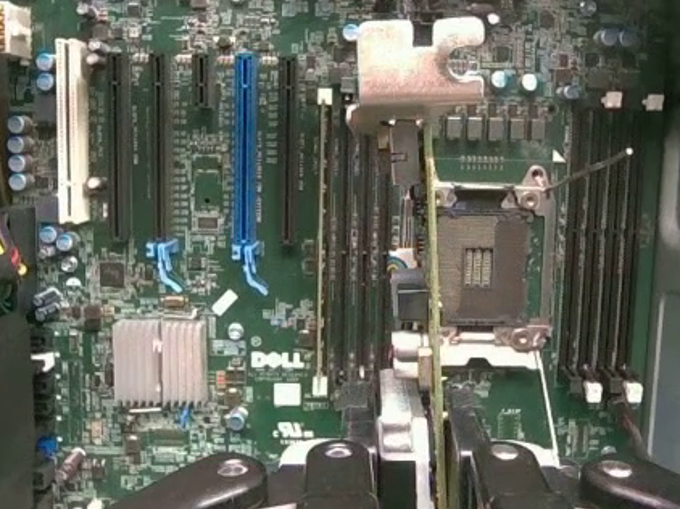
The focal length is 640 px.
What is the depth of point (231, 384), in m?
0.319
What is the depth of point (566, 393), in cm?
32.7
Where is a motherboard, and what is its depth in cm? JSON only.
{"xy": [237, 244], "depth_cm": 30.4}
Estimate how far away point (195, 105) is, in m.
0.300
